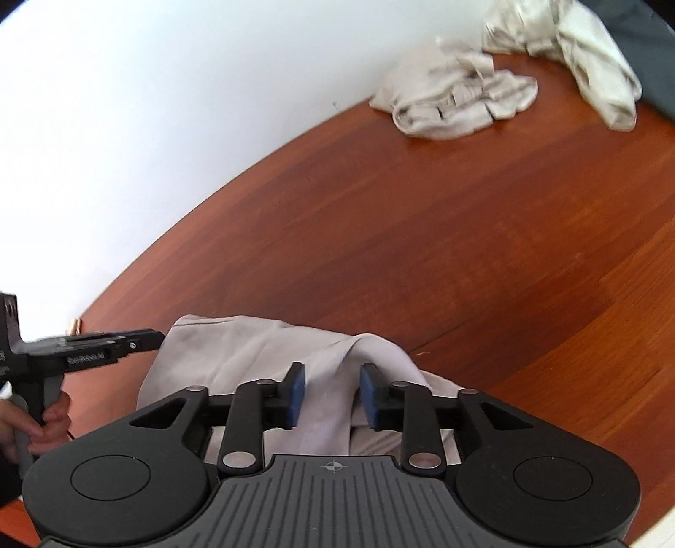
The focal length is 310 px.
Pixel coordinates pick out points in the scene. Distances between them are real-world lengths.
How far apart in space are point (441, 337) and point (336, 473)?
0.197 meters

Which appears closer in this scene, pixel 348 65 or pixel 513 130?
pixel 513 130

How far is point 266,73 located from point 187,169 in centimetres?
22.4

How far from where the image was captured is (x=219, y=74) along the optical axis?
1.284 feet

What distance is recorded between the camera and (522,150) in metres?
0.281

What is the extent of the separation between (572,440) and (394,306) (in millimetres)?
217

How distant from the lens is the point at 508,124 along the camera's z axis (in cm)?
30.9

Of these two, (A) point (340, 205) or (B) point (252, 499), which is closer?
(B) point (252, 499)

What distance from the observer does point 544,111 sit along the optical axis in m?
0.292

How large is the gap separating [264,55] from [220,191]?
0.911ft

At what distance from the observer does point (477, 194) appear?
283mm

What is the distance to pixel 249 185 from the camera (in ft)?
1.695

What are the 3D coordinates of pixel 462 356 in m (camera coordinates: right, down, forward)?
(0.095, 0.045, 0.217)

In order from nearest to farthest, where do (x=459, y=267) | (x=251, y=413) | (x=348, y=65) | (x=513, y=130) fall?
1. (x=251, y=413)
2. (x=459, y=267)
3. (x=513, y=130)
4. (x=348, y=65)

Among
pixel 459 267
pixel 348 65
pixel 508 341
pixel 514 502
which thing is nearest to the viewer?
pixel 514 502

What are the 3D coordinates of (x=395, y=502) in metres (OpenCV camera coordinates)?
(0.011, 0.036, 0.046)

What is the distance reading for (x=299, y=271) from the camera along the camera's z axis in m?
0.347

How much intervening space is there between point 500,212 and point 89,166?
64.7 centimetres

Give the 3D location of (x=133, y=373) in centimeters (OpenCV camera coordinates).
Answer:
(-32.3, 12.4, 42.0)

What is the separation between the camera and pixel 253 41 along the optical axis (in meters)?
0.365

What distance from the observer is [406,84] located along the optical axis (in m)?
0.353

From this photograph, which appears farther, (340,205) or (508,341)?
(340,205)

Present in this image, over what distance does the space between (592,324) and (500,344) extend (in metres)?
0.077
